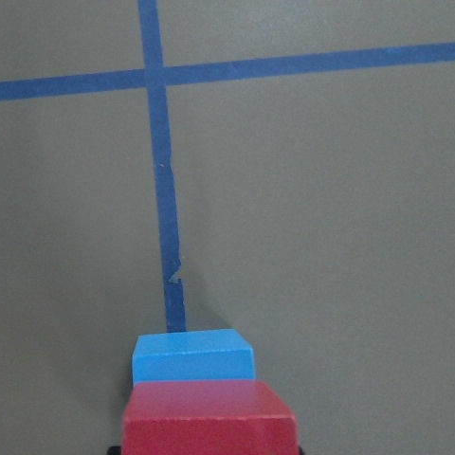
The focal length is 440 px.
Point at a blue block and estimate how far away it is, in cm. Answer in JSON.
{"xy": [208, 354], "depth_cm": 17.3}
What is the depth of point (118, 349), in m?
0.221
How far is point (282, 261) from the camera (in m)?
0.223
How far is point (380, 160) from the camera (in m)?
0.226
